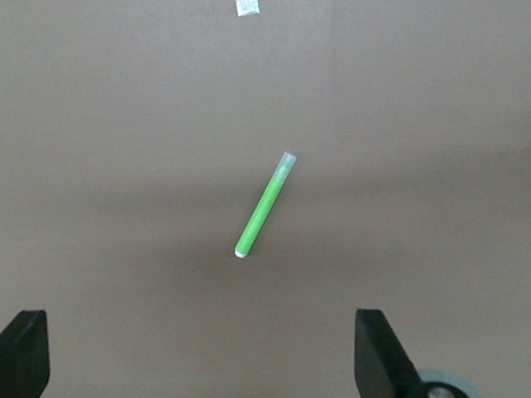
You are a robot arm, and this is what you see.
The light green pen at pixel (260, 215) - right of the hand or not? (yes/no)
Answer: yes
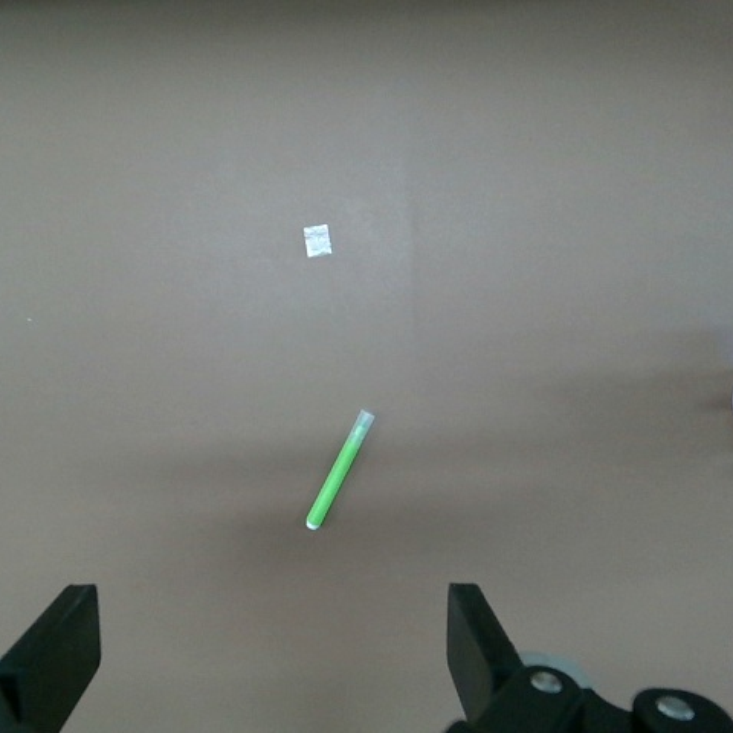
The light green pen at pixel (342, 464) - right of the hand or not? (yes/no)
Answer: yes
